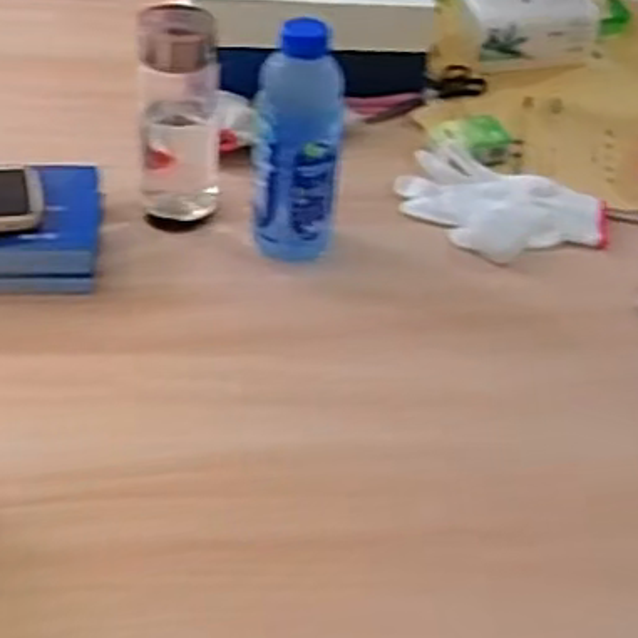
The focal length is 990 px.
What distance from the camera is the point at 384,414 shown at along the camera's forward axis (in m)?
0.642

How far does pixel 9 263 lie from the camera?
2.548ft

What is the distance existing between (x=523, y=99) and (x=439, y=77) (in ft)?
0.350

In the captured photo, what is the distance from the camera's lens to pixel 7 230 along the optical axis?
2.570 feet

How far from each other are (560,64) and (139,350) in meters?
0.622

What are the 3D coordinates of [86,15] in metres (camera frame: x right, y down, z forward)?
(-0.259, -0.336, 1.079)

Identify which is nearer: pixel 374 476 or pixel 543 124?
pixel 374 476

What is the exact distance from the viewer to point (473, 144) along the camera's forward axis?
3.171ft

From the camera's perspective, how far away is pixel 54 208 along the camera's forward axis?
2.642 feet

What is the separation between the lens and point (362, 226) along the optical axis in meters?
0.891

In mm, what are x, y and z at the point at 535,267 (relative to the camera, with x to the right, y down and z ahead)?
(191, -46, 864)

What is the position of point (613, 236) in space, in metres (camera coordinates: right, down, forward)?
(0.282, -0.078, 0.931)

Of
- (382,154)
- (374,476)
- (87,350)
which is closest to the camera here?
(374,476)

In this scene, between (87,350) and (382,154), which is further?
(382,154)

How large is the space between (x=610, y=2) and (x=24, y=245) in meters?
0.890

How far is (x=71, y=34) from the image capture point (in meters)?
1.058

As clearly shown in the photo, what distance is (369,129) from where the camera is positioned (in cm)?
101.4

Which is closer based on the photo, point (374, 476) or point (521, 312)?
point (374, 476)

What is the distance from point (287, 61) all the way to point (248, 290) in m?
0.191

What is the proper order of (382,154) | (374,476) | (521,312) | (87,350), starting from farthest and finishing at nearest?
1. (382,154)
2. (521,312)
3. (87,350)
4. (374,476)

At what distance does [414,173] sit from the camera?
95.7cm

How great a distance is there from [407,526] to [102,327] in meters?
0.299
